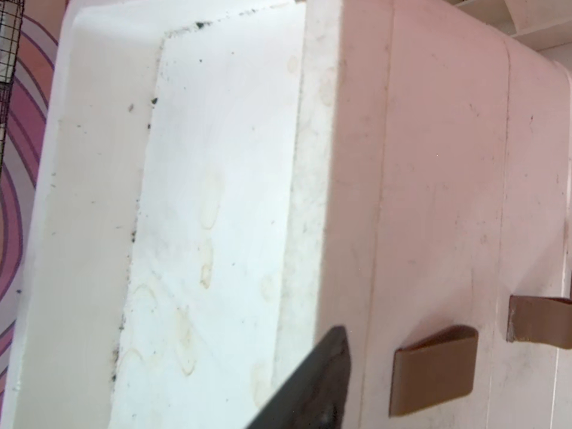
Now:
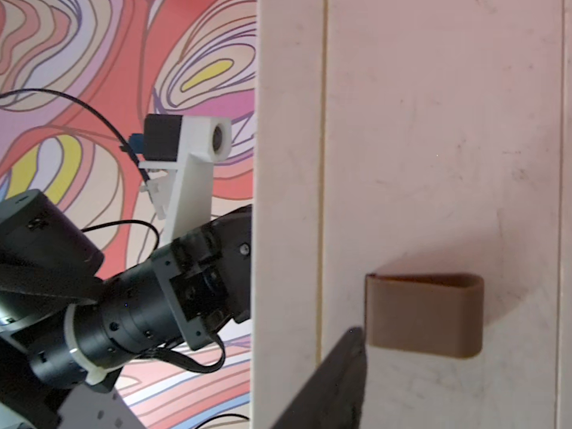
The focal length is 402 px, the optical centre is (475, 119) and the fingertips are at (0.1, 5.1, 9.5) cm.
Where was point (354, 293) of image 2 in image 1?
[385, 372]
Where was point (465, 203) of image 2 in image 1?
[456, 268]
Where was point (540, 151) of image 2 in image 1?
[493, 219]
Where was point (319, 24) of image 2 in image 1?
[381, 117]
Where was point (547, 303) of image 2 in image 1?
[489, 332]
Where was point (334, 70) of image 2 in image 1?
[389, 161]
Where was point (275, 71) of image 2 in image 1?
[347, 164]
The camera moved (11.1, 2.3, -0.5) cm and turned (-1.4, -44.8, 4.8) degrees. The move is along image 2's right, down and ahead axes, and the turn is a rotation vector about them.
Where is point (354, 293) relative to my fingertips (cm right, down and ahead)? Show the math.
Match in image 1: (385, 372)
Lens distortion: small
Without the rotation = (385, 372) rotated by (1.4, 44.8, -4.8) degrees = (754, 394)
Shift in x = 754 - 354 = 400 px
Pixels from centre = 754 - 475 = 279 px
Depth = (focal length * move right - pixels from centre * move ahead) / shift = (402 * 11.1 - 279 * (-0.5)) / 400 = (4462.2 - (-139.5)) / 400 = 4601.7 / 400 = 11.5 cm
Right of the camera ~ -3.5 cm
Down from the camera ~ 4.7 cm
Offset = (right, down, depth) - fingertips = (-3.5, 4.7, 11.5) - (0.1, 5.1, 9.5) = (-3.6, -0.4, 2.0) cm
Between the fingers? no
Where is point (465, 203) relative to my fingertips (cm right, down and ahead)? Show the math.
Match in image 1: (456, 268)
Lens distortion: small
Without the rotation = (456, 268) rotated by (1.4, 44.8, -4.8) degrees = (856, 293)
Shift in x = 856 - 465 = 391 px
Pixels from centre = 856 - 475 = 381 px
Depth = (focal length * move right - pixels from centre * move ahead) / shift = (402 * 11.1 - 381 * (-0.5)) / 391 = (4462.2 - (-190.5)) / 391 = 4652.7 / 391 = 11.9 cm
Right of the camera ~ -0.3 cm
Down from the camera ~ 2.3 cm
Offset = (right, down, depth) - fingertips = (-0.3, 2.3, 11.9) - (0.1, 5.1, 9.5) = (-0.4, -2.8, 2.4) cm
Between the fingers? no
